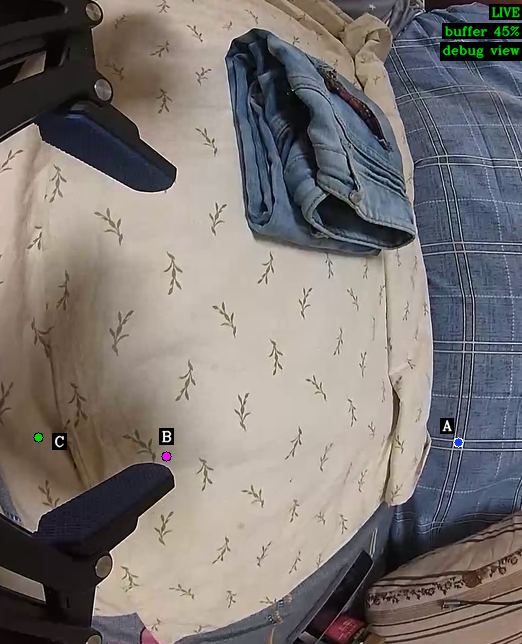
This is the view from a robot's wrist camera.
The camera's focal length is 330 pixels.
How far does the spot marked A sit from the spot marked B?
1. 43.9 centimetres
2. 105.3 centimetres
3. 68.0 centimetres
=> 1. 43.9 centimetres
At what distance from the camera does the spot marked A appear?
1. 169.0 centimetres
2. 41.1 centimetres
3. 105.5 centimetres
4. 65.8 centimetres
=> 2. 41.1 centimetres
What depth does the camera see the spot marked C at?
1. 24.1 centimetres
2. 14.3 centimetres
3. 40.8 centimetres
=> 2. 14.3 centimetres
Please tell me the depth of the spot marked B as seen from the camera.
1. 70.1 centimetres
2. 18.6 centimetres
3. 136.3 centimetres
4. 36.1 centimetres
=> 2. 18.6 centimetres
